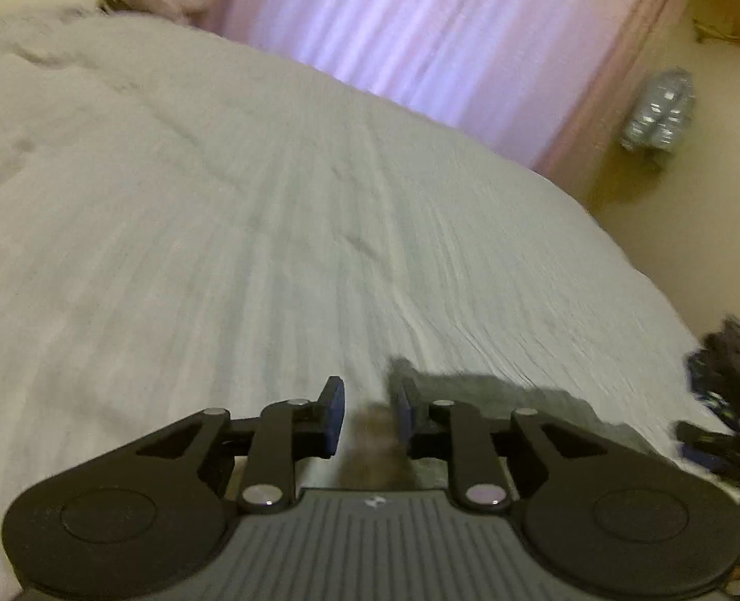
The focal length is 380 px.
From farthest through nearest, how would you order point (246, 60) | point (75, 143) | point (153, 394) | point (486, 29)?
point (486, 29), point (246, 60), point (75, 143), point (153, 394)

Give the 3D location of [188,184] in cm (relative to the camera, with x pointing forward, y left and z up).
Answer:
(30.7, 16.4, 10.5)

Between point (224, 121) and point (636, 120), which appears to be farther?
point (636, 120)

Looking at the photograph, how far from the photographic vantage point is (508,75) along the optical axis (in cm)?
167.6

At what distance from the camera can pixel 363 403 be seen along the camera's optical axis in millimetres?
210

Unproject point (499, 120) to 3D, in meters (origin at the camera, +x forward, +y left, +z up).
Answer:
(1.821, -0.695, 0.976)

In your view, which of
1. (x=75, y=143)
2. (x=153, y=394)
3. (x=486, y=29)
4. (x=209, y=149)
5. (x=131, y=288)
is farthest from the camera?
(x=486, y=29)

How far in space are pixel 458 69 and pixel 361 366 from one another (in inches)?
75.69

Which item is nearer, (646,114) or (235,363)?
(235,363)

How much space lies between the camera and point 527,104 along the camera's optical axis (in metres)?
1.78

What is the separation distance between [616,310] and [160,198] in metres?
0.76

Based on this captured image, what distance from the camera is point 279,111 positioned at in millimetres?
585

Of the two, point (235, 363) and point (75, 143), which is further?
point (75, 143)

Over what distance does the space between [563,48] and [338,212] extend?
2.07 metres

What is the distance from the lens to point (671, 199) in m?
1.66

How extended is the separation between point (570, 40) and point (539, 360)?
2.13 m

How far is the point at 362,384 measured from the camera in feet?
0.73

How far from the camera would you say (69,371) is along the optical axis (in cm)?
13.2

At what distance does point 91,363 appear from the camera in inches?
5.59

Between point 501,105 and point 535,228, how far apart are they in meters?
1.40

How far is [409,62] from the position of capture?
1.62 meters

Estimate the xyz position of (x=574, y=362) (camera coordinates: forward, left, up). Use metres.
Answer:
(0.399, -0.239, -0.073)

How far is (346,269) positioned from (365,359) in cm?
10.5
